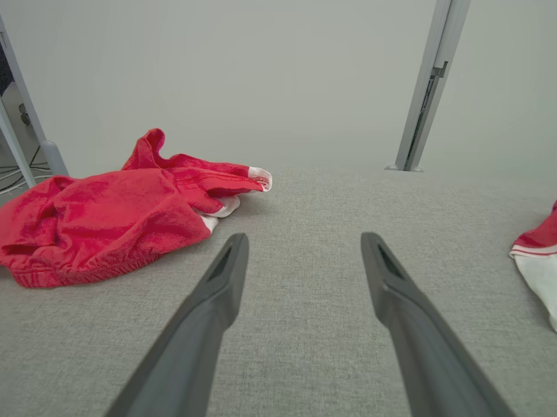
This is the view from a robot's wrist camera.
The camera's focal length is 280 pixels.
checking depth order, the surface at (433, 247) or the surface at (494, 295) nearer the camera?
The surface at (494, 295)
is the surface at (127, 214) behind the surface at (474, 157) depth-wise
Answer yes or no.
No
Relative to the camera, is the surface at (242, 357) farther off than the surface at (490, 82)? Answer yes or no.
No
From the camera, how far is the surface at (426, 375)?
5.6 cm
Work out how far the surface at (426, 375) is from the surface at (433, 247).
23.5 cm
